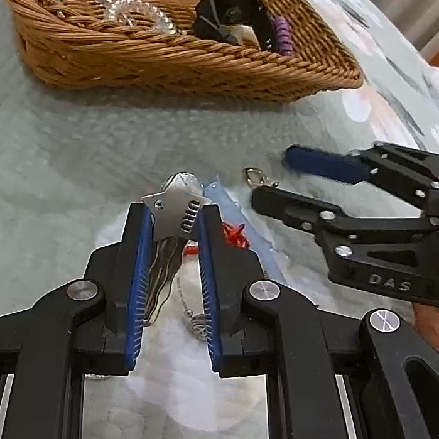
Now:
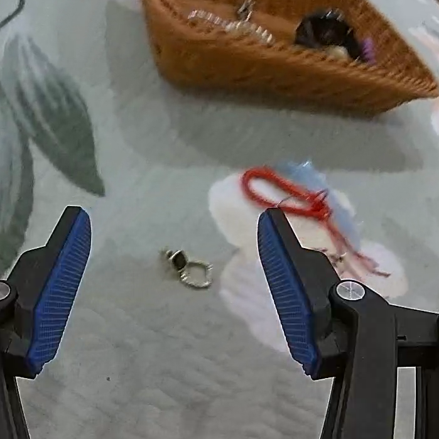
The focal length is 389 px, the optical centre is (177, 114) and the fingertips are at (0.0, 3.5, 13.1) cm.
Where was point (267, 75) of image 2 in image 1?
[160, 73]
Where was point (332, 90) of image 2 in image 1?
[238, 83]
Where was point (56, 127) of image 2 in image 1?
out of view
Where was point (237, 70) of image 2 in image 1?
[122, 70]
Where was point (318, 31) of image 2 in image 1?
[222, 9]
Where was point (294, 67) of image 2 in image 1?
[192, 66]
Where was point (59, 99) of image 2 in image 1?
out of view
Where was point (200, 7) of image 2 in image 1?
out of view
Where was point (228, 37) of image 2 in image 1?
[110, 35]
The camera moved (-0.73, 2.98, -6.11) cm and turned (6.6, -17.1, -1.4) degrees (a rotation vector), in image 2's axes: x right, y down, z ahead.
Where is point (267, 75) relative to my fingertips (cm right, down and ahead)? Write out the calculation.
In image 1: (160, 73)
Lens distortion: small
Corrected for the turn = (160, 73) rotated by (-6.6, 17.1, 1.4) degrees = (279, 119)
Disparity in y = 119 - 75 = 44 px
Pixels from centre = 119 - 114 = 5 px
Depth = (focal length * move down - pixels from centre * move ahead) / disparity = (389 * 2.98 - 5 * (-6.11)) / 44 = (1159.22 - (-30.55)) / 44 = 1189.77 / 44 = 27.0 cm
Right of the camera ~ 6.4 cm
Down from the camera ~ -2.8 cm
From the fingertips = (right, down, depth) - fingertips = (6.4, -2.8, 27.0) - (0.0, 3.5, 13.1) = (6.4, -6.3, 13.9) cm
Between the fingers? no
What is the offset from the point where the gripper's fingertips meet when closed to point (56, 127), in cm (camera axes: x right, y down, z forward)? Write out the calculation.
In image 1: out of view, so can't triangulate
Depth by eye ~ 21.5 cm
Right of the camera ~ -6.9 cm
Down from the camera ~ 0.7 cm
From the fingertips = (right, down, depth) - fingertips = (-6.9, 0.7, 21.5) - (0.0, 3.5, 13.1) = (-6.9, -2.8, 8.4) cm
Between the fingers? no
